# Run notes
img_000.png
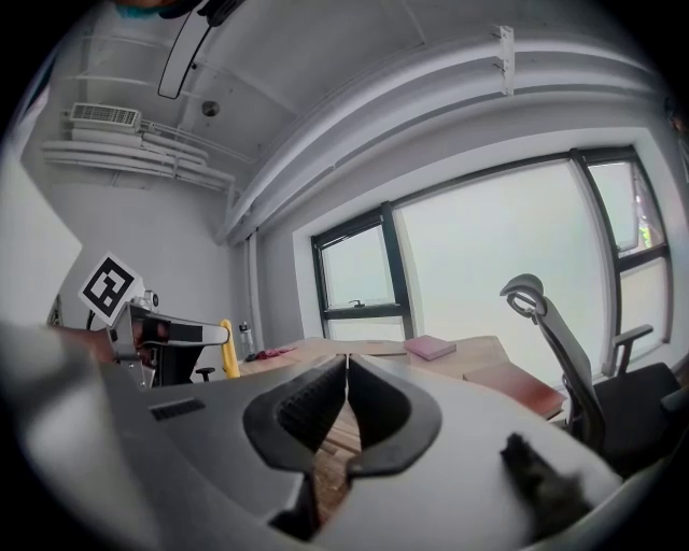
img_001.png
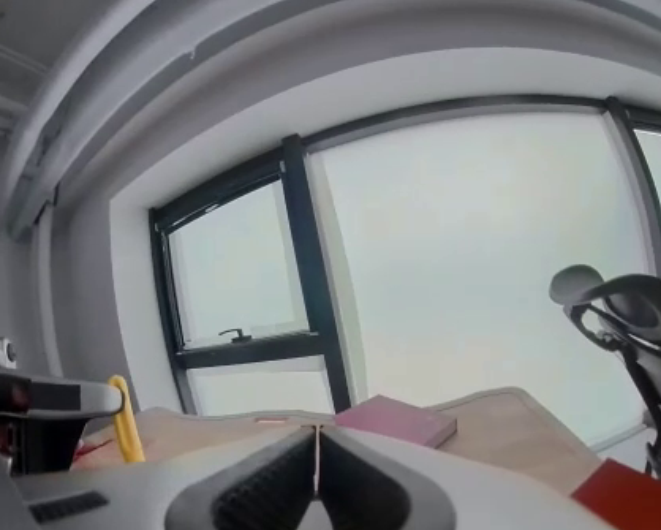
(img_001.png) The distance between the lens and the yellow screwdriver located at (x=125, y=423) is 0.4 feet.
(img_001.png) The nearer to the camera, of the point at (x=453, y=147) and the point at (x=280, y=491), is the point at (x=280, y=491).
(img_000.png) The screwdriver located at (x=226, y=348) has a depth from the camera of 0.6 feet.
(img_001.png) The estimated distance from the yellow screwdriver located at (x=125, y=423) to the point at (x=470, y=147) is 4.2 feet.
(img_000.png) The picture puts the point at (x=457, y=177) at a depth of 3.2 feet.
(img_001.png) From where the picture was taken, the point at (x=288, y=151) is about 3.4 feet away.
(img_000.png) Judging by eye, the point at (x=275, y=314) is 6.0 feet from the camera.
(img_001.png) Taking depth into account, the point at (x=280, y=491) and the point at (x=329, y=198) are 3.5 feet apart.
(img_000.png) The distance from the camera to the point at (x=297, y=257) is 5.3 feet.
